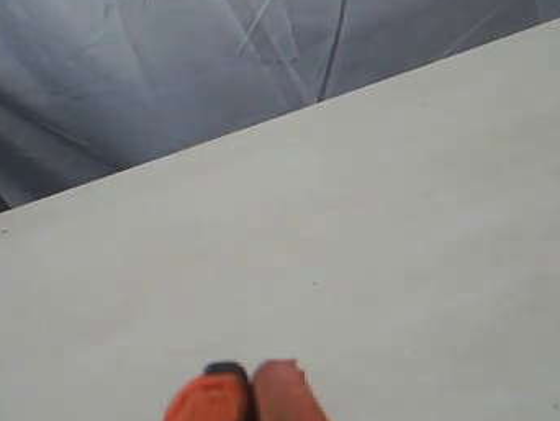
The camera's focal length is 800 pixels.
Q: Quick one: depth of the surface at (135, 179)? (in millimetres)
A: About 674 mm.
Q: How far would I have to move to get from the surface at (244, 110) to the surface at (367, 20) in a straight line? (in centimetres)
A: Straight line: 15.6 cm.
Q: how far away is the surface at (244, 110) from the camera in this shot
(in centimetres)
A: Around 85.0 cm.
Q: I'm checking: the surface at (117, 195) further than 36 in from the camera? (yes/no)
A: No
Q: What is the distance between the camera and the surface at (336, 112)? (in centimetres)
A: Depth: 66.9 cm.
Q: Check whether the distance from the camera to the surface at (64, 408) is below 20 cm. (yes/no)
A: No
